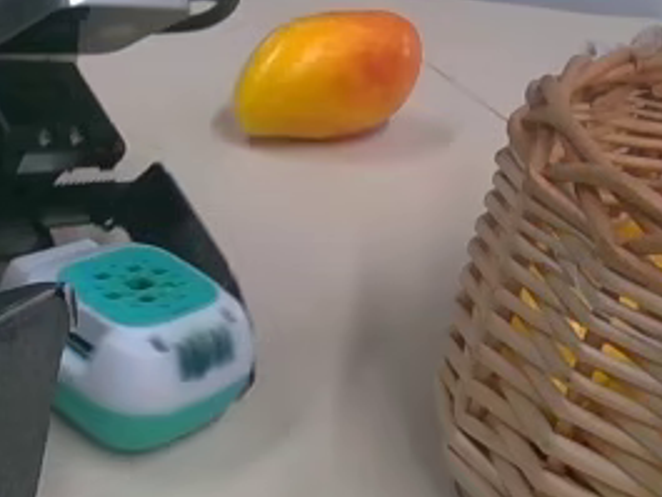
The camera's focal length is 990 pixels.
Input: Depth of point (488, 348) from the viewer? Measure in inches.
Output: 9.6
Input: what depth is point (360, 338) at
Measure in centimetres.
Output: 32.3
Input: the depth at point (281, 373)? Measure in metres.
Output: 0.299
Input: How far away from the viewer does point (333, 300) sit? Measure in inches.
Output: 13.4
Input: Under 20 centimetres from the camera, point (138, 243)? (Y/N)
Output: N
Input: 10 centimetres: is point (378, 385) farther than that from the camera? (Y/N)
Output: Y
